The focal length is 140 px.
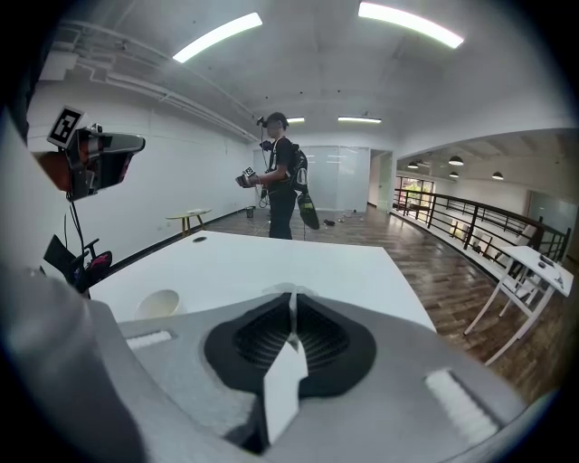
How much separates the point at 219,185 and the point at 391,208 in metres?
5.495

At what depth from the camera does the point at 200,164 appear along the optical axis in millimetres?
2721

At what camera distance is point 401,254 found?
173.4cm

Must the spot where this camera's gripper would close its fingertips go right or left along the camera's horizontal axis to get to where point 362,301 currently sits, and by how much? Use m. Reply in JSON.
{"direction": "right", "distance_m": 0.148}

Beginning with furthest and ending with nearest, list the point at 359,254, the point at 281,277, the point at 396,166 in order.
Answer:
the point at 396,166 → the point at 359,254 → the point at 281,277

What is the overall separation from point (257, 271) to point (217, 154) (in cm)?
412.5

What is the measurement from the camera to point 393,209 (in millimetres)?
4308

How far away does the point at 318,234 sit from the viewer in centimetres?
256.0

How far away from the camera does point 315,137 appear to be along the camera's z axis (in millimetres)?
4021

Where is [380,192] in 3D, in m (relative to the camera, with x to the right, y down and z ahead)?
(3.192, -1.468, 4.517)

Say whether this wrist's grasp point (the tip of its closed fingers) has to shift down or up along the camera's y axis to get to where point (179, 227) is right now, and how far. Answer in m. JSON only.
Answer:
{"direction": "up", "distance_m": 0.142}

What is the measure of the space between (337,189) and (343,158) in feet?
3.415

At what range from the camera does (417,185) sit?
12.811 ft

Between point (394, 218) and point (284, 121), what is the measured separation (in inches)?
166.10

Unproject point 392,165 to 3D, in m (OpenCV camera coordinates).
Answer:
(3.221, -2.169, 3.714)

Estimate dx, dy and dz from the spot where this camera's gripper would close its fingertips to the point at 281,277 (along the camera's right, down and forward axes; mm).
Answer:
(-24, 61, 227)

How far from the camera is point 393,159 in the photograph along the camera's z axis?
3631 millimetres

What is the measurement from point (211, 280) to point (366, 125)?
17.908ft

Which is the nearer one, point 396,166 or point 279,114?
point 279,114

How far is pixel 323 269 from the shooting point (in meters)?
0.364

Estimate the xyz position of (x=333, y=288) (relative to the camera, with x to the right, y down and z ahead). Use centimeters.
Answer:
(8.9, 12.9, 29.5)

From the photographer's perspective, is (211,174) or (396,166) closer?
(211,174)

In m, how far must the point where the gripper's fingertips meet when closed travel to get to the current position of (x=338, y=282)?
0.245

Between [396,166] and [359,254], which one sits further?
[396,166]

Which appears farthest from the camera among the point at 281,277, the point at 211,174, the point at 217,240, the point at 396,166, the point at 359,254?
the point at 396,166

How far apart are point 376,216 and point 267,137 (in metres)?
4.587

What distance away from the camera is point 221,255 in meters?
0.421
